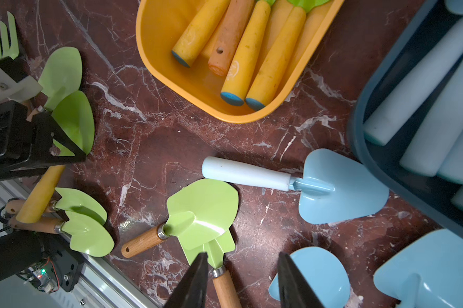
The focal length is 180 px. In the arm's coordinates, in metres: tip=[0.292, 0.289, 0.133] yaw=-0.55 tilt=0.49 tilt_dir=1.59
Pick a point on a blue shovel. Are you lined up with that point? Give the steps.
Blue shovel: pixel (343, 193)
Spot straight below the gripper: (272, 196)
Error right in the picture ~ 0.071 m
Error up in the picture ~ 0.016 m
Picture right, in the arm's axes = (cos(yaw), sin(yaw)) = (cos(-0.55), sin(-0.55)) = (0.853, -0.523)
Picture up, in the arm's axes = (-sin(yaw), cos(yaw)) = (0.523, 0.853)
Move = error right * picture right + error up * picture up = 0.071 * (0.853, -0.523) + 0.016 * (0.523, 0.853) = (0.069, -0.023) m
New position = tip + move = (0.292, 0.289) + (0.069, -0.023) = (0.361, 0.266) m
Distance to move = sqrt(0.069**2 + (-0.023)**2) = 0.073 m
Lined up (within 0.02 m)? 0.073 >= 0.02, so no
